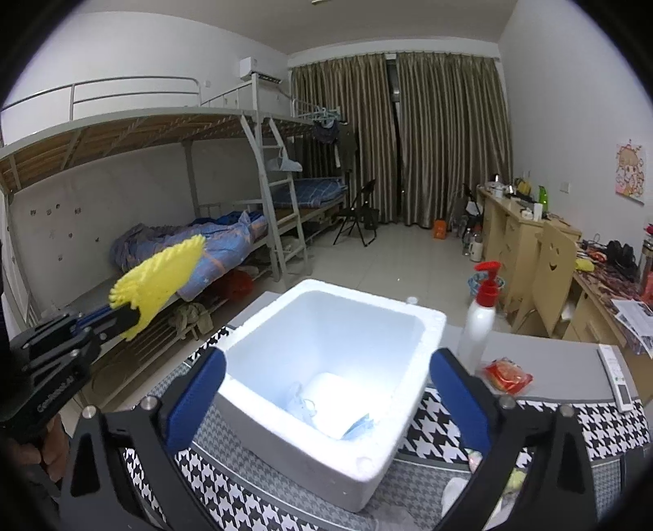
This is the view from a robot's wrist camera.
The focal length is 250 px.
**Question:** Find the distance between the spot at pixel [275, 254] and the camera. (in m) Number only.
**Answer:** 2.17

**Question:** From this vantage point, how far off is the spot at pixel [528, 249] in m? Number only.
**Answer:** 1.26

**Question:** Estimate, in the real 3D scene, the distance from the small red foil packet near [507, 375] to the spot at pixel [142, 134]. (in m) Number only.
**Answer:** 2.20

**Question:** Quick one: how much further out is the spot at pixel [373, 246] than the spot at pixel [228, 398] in m? Number only.
**Answer:** 2.78

**Question:** How far into the scene is the small red foil packet near [507, 375], counting from the camera in m? Number only.
**Answer:** 0.29

**Question:** Estimate how far from the lens the spot at pixel [368, 68] is. (in m) Number only.
**Answer:** 2.70

**Question:** Estimate the distance between the camera and the spot at pixel [402, 143]. (in m) Number only.
**Answer:** 3.16

